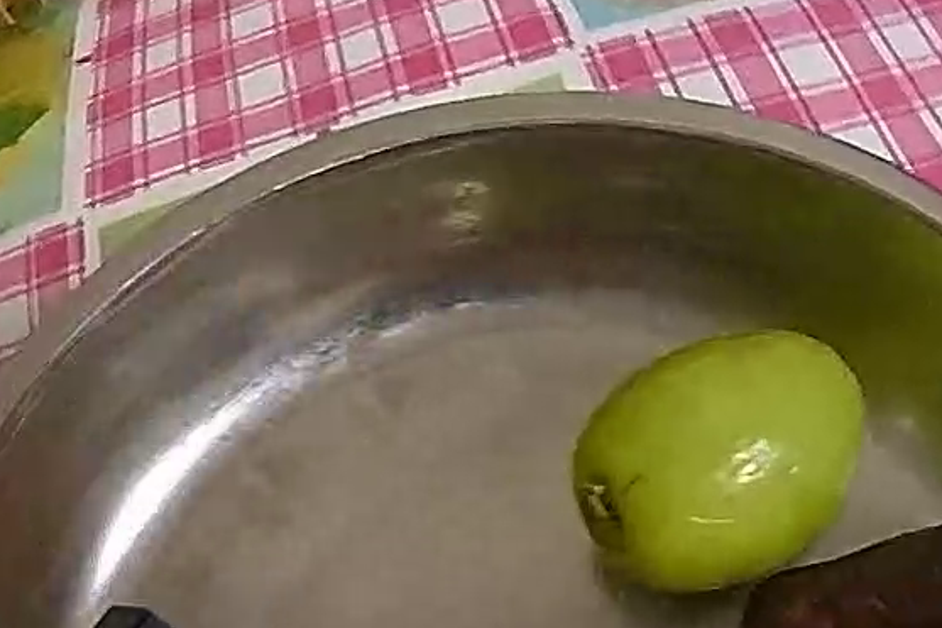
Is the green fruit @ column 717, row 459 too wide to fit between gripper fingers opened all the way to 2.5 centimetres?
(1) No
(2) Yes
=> 2
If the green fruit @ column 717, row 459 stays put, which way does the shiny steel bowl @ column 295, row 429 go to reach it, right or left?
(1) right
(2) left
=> 1
